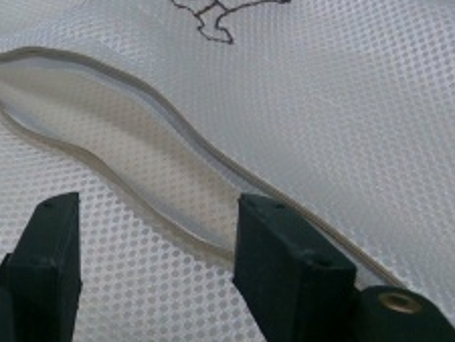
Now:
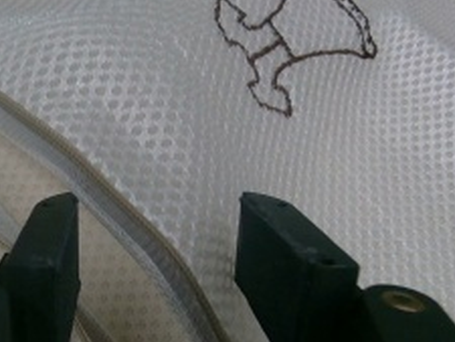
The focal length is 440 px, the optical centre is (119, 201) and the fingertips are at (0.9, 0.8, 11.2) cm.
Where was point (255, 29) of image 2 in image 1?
out of view
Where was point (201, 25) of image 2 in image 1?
out of view
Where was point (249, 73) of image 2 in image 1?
[197, 22]
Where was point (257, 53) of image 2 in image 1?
[200, 11]
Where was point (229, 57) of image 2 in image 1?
[180, 15]
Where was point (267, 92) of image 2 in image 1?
[212, 31]
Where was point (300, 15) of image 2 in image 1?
out of view
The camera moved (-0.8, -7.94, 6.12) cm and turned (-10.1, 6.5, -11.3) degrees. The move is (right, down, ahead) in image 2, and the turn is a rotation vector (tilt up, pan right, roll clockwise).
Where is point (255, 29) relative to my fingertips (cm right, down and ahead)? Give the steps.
In image 1: out of view, so can't triangulate
Estimated depth ≈ 15.6 cm
Right of the camera = (x - centre x) · depth / focal length = (255 - 119) · 15.6 / 440 = 4.8 cm
Down from the camera = (y - centre y) · depth / focal length = (29 - 201) · 15.6 / 440 = -6.1 cm
Offset = (right, down, depth) - fingertips = (4.8, -6.1, 15.6) - (0.9, 0.8, 11.2) = (3.9, -6.9, 4.4) cm
Between the fingers? no
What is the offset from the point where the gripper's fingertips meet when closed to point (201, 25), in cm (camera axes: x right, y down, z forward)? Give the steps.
In image 1: out of view, so can't triangulate
Estimated depth ≈ 14.6 cm
Right of the camera = (x - centre x) · depth / focal length = (201 - 119) · 14.6 / 440 = 2.7 cm
Down from the camera = (y - centre y) · depth / focal length = (25 - 201) · 14.6 / 440 = -5.8 cm
Offset = (right, down, depth) - fingertips = (2.7, -5.8, 14.6) - (0.9, 0.8, 11.2) = (1.8, -6.6, 3.4) cm
Between the fingers? no
